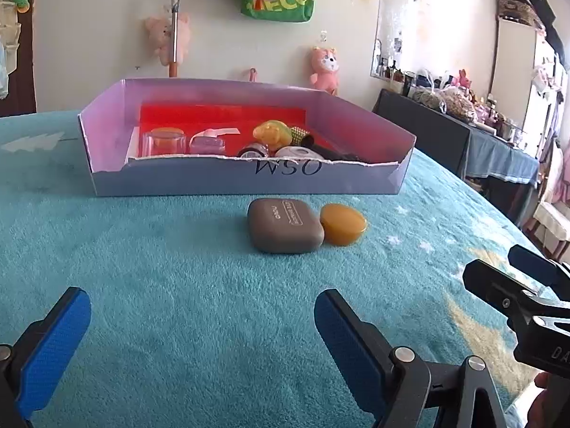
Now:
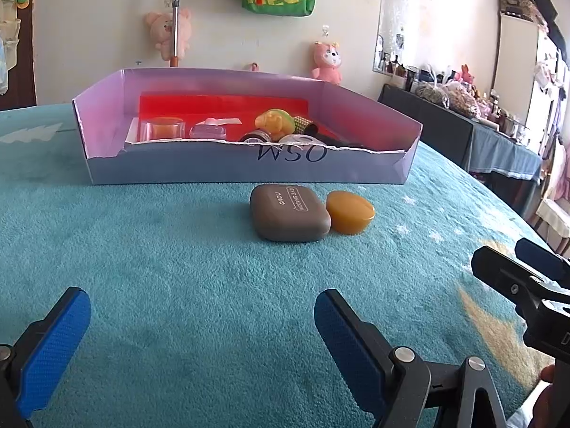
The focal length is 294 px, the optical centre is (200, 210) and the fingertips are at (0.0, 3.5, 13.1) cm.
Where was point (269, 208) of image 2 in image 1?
[266, 222]
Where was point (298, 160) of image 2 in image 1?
[294, 173]
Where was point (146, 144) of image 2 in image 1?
[149, 159]
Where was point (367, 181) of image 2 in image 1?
[361, 192]
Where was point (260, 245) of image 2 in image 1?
[257, 257]
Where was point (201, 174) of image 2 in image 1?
[201, 187]
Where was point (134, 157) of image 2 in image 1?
[137, 172]
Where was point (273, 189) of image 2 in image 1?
[270, 203]
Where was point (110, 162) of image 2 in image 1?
[114, 175]
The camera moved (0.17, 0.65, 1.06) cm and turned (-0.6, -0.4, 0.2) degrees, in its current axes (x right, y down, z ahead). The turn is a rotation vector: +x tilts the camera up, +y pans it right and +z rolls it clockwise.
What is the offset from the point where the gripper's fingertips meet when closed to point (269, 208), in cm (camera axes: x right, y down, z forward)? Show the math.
In image 1: (266, 222)
Lens distortion: small
With the camera's turn undone = (266, 222) rotated by (0.6, 0.4, -0.2) degrees = (268, 219)
Disparity in y = 219 − 208 = 11 px
Pixels from centre = 219 − 210 = 9 px
Depth = (focal length × move down − pixels from centre × move ahead) ÷ disparity = (294 × 0.65 − 9 × 1.06) ÷ 11 = (191.1 − 9.54) ÷ 11 = 181.56 ÷ 11 = 16.5 cm
Right of the camera = (x − centre x) × depth ÷ focal length = (269 − 200) × 16.5 ÷ 294 = 3.9 cm
Down from the camera = (y − centre y) × depth ÷ focal length = (208 − 210) × 16.5 ÷ 294 = -0.1 cm
From the fingertips = (right, down, depth) − fingertips = (3.9, -0.1, 16.5) − (0.0, 3.5, 13.1) = (3.9, -3.6, 3.4) cm
Between the fingers? no
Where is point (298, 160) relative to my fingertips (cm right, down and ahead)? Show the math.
In image 1: (294, 173)
Lens distortion: small
With the camera's turn undone = (294, 173) rotated by (0.6, 0.4, -0.2) degrees = (296, 169)
Disparity in y = 169 − 160 = 9 px, too small to triangulate
Depth ≈ 21.5 cm
Right of the camera ≈ 7.6 cm
Down from the camera ≈ -3.8 cm
From the fingertips = (right, down, depth) − fingertips = (7.6, -3.8, 21.5) − (0.0, 3.5, 13.1) = (7.6, -7.3, 8.4) cm
Between the fingers? no
